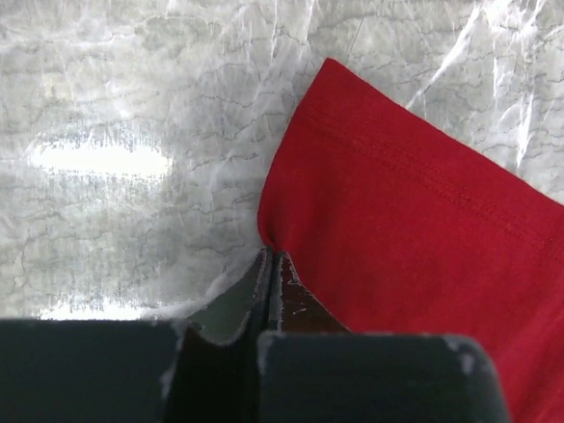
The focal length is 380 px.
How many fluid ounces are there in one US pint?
16 US fluid ounces
How far off is point (x=60, y=137) from whoever took this picture (meters)? Format: JSON
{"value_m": 0.131}
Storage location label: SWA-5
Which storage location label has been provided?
The storage location label provided is SWA-5.
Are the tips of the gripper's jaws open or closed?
Closed
i need the depth for point (x=362, y=212)
Measure in meters. Format: JSON
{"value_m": 0.157}
From the camera's point of view, is the red cloth at (x=417, y=260) or point (x=122, y=30) farther away? Format: JSON
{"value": "red cloth at (x=417, y=260)"}
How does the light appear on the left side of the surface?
Bright, with glaring reflections
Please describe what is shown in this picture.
A dark gripper is at the edge of a piece of red fabric lying on a shiny, wrinkled grey surface.
